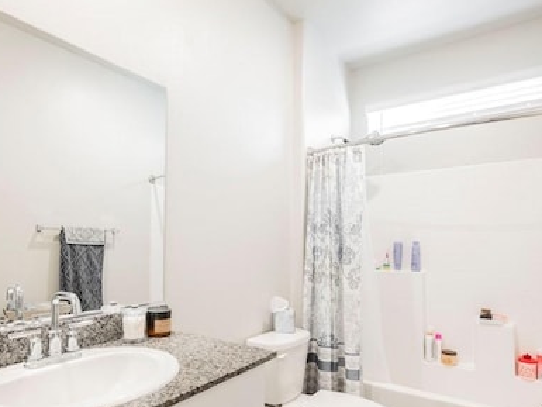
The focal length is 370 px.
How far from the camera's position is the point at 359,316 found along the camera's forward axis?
206cm

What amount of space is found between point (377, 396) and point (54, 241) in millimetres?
1960

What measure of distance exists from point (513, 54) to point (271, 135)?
5.57 ft

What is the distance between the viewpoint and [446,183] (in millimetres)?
2542

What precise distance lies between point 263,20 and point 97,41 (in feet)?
3.77

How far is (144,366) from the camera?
1.04 meters

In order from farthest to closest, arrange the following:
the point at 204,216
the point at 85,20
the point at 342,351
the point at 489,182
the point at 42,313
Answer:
the point at 489,182, the point at 342,351, the point at 204,216, the point at 85,20, the point at 42,313

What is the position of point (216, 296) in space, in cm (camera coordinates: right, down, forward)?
(-26, 44, 166)

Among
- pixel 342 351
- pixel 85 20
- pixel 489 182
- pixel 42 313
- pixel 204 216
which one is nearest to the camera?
pixel 42 313

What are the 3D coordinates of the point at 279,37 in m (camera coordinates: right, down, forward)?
(0.04, -0.98, 2.31)

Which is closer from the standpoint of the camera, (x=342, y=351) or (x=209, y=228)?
(x=209, y=228)

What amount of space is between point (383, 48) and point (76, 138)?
7.55ft

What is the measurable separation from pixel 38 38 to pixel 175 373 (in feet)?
3.54

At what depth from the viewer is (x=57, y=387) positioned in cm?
92

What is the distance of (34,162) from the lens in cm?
109

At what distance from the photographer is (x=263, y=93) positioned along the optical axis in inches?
84.0

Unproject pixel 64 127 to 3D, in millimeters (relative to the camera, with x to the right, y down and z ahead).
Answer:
(-671, -239, 1173)

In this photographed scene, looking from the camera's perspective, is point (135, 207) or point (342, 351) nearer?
point (135, 207)

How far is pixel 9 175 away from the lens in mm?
1025

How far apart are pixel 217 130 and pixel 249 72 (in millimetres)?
466

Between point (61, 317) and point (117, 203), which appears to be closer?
point (61, 317)

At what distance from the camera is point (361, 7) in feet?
7.60

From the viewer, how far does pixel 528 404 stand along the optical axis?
2047 millimetres
